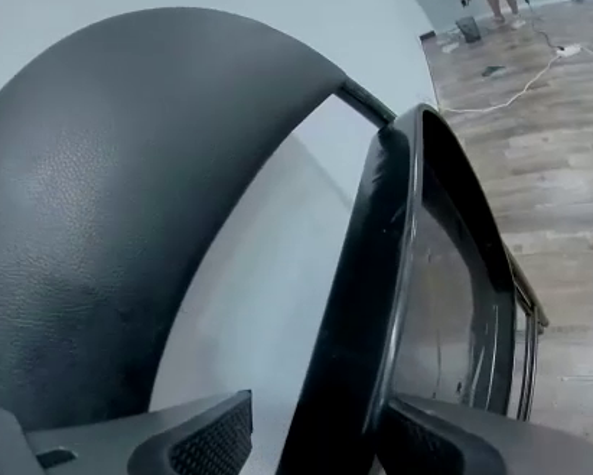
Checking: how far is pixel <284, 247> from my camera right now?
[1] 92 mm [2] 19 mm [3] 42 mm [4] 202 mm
4
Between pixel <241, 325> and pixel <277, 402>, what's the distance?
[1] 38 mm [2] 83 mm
2
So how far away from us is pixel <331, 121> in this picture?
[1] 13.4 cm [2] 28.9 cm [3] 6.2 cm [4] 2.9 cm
2
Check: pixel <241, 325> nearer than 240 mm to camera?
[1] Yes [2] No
1
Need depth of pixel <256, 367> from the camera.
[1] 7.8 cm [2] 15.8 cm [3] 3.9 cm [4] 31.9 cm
2
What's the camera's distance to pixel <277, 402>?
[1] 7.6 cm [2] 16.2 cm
2
